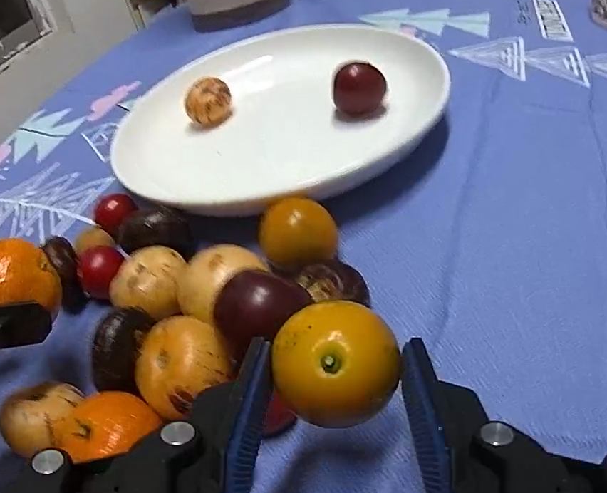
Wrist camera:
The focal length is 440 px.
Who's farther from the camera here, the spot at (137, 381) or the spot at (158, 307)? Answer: The spot at (158, 307).
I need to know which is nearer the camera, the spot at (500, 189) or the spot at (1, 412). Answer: The spot at (1, 412).
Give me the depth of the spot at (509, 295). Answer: About 19.1 centimeters.
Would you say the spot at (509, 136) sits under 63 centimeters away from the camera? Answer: Yes.
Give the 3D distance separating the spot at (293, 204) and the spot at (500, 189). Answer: About 12.6 centimeters.
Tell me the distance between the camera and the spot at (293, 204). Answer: About 21.4 centimeters.
